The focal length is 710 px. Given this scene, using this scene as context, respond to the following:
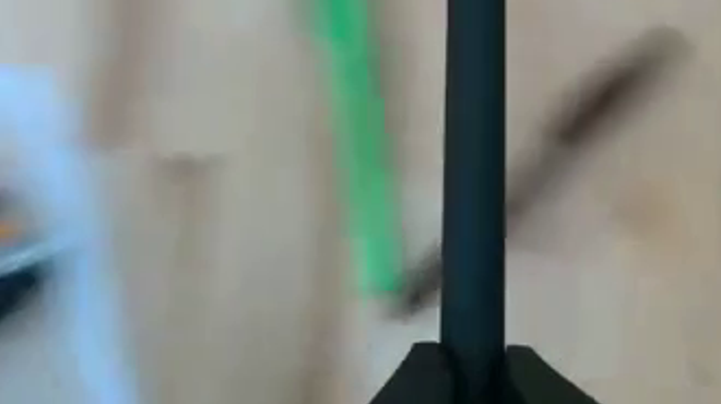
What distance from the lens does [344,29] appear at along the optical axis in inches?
9.48

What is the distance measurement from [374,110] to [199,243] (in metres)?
0.070

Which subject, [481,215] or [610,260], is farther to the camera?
[610,260]

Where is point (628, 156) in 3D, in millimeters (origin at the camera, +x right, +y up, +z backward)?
(91, 16, -236)

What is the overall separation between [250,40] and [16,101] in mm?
75

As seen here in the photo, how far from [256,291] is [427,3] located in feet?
0.370

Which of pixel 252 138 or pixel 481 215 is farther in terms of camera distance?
pixel 252 138

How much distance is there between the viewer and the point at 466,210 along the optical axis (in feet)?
0.331

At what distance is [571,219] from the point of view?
0.229 metres

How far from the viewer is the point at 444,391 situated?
84 millimetres

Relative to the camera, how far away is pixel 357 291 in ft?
0.722

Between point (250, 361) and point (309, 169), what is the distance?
0.063 metres

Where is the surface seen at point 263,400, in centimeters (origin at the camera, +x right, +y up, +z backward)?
(-2.9, -6.0, -21.1)

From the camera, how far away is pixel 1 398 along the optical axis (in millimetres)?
204

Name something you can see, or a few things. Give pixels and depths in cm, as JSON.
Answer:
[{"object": "dark pen", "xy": [473, 160], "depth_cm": 10.2}]

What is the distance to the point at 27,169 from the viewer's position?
224 mm

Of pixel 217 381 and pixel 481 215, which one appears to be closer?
pixel 481 215

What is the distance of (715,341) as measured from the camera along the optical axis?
0.222 meters
